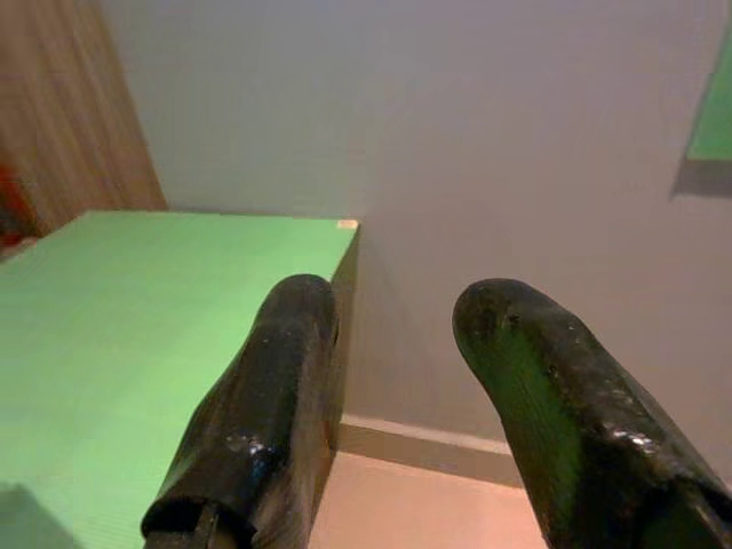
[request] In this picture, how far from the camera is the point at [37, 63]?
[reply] 836 millimeters
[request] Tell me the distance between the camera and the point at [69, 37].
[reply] 780 millimeters
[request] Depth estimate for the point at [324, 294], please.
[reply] 93 millimeters
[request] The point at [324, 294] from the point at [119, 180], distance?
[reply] 977 millimeters
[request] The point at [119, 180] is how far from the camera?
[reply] 924 millimeters
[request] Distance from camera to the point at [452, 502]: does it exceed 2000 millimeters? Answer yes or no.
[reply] No
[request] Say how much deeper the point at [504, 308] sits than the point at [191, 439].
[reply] 22 millimeters
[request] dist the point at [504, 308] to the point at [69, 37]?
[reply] 957 millimeters
